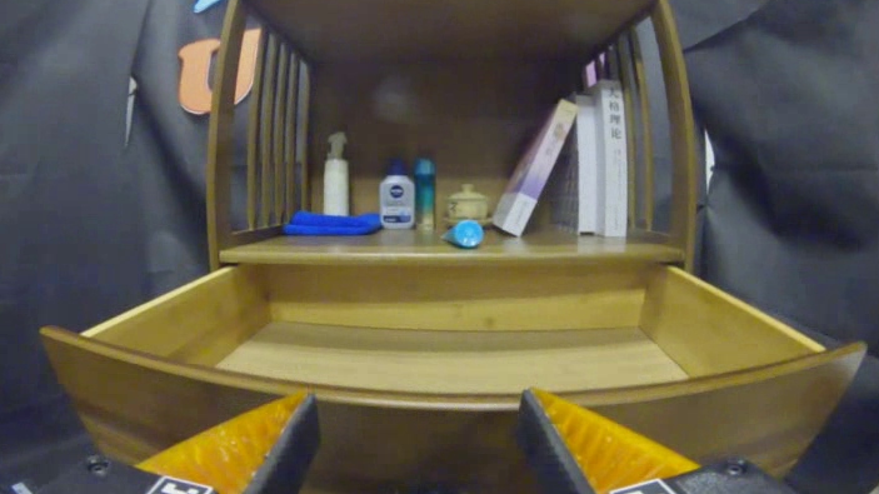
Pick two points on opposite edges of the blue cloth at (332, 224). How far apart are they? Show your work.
Physical size ≈ 14.6 cm
Edge pixels: (286, 224), (381, 224)
Size in pixels = 381 - 286 = 95 px
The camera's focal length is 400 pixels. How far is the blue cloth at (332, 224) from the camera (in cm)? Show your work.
Distance = focal length * physical size / size in pixels = 400 * 14.6 / 95 = 61.5 cm
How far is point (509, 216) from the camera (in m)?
0.553
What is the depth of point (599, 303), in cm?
44.8
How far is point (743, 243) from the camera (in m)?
0.773
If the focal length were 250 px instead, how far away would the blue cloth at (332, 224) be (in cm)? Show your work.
Distance = focal length * physical size / size in pixels = 250 * 14.6 / 95 = 38.4 cm
